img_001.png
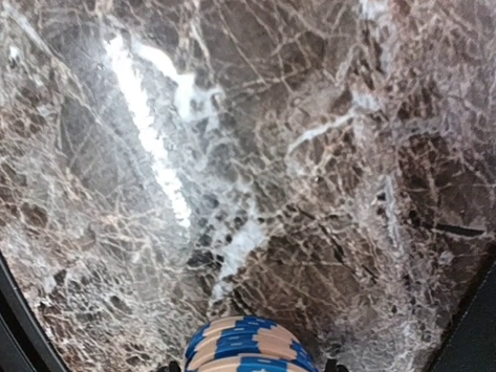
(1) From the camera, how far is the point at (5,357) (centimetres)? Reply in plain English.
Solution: It's roughly 11.4 centimetres from the lens.
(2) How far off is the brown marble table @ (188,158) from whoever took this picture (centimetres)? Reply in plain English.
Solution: About 9.3 centimetres from the camera.
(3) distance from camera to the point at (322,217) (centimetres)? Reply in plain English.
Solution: Estimated at 9.4 centimetres.
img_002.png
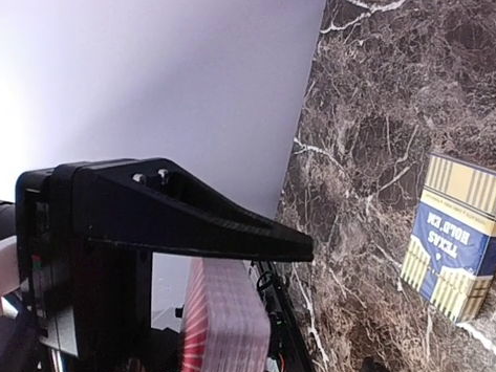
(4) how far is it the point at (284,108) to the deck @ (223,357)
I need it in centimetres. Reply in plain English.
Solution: It's about 50.5 centimetres.
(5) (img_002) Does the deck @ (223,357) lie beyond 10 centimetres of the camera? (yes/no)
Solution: no
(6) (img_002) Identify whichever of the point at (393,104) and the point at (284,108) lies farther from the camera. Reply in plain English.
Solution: Farther: the point at (284,108)
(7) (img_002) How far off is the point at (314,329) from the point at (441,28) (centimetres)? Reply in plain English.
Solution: Approximately 34.1 centimetres.
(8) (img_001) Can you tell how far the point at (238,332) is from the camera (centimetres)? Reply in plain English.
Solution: 8.7 centimetres from the camera.
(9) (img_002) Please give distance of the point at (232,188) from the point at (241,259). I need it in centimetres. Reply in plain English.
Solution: 47.2 centimetres
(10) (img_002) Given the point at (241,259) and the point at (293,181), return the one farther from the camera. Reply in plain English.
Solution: The point at (293,181) is farther.
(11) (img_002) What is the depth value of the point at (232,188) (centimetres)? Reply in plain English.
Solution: I'd estimate 58.4 centimetres.
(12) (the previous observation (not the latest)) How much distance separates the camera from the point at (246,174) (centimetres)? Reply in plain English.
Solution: Somewhere near 9.3 centimetres.
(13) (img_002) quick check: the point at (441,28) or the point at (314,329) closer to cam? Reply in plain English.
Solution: It's the point at (441,28).
